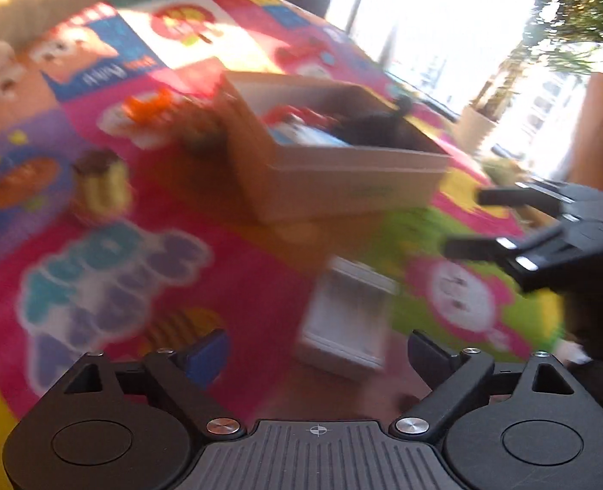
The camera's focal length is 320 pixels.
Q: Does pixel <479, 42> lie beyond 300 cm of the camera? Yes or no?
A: No.
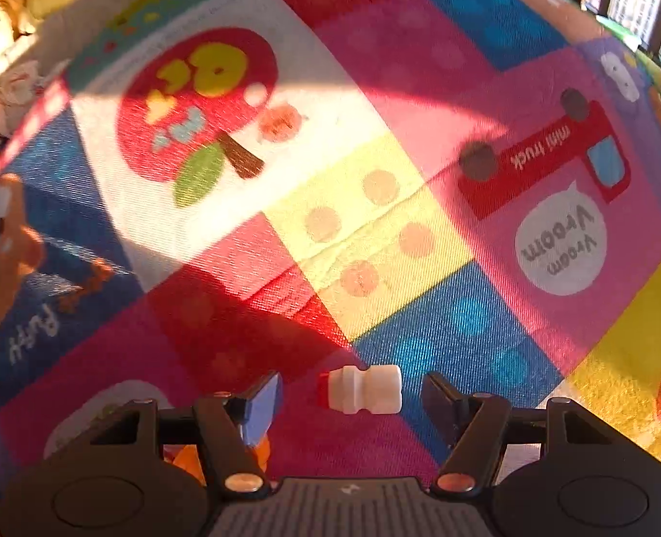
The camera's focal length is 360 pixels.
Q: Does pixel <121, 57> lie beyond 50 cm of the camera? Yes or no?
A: No.
